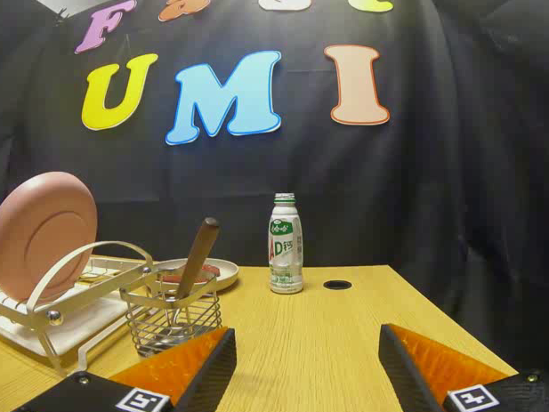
(1) What is the depth value of the green cap @ <284, 199>? Use metres. Answer in a sentence.
Solution: Along the camera's viewing axis, the green cap @ <284, 199> is 0.508 m out.
(2) Looking at this photo, what's the depth of pixel <440, 68>? Use metres. Tell me briefly.
Solution: By my estimate, pixel <440, 68> is 0.684 m from the camera.
(3) From the camera's viewpoint, is pixel <202, 291> closer in than pixel <139, 144>?
Solution: Yes.
(4) which one is more distant pixel <379, 301> or pixel <478, 264>
Answer in a sentence.
Solution: Comparing how far pixel <379, 301> and pixel <478, 264> are from the camera, the farther is pixel <478, 264>.
(5) Compute the depth of pixel <543, 127> in camera coordinates. Use metres. Answer in a sentence.
Solution: From where the picture was taken, pixel <543, 127> is about 0.384 m away.
(6) Pixel <534, 253> — depth? Use metres. Tell me briefly.
Solution: Along the camera's viewing axis, pixel <534, 253> is 0.418 m out.
